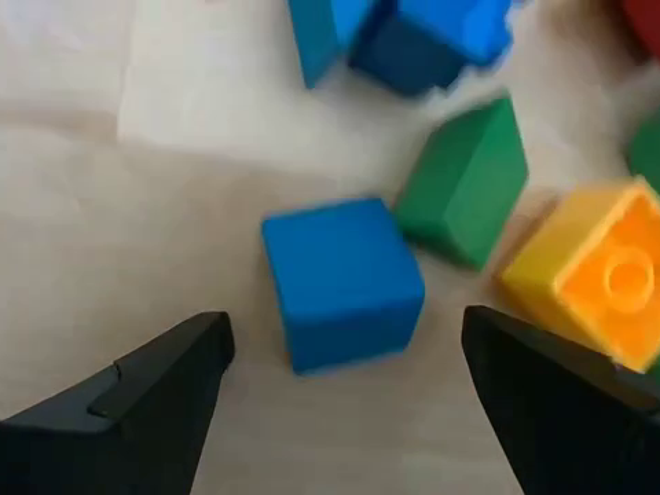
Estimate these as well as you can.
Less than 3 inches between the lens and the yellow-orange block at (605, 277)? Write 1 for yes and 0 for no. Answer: 0
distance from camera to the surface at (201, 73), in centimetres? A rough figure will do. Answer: 10 centimetres
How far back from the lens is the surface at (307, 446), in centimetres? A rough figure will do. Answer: 12 centimetres
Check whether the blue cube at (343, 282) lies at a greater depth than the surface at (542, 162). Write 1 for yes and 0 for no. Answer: 0
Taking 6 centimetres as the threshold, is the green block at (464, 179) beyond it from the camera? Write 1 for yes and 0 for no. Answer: 1
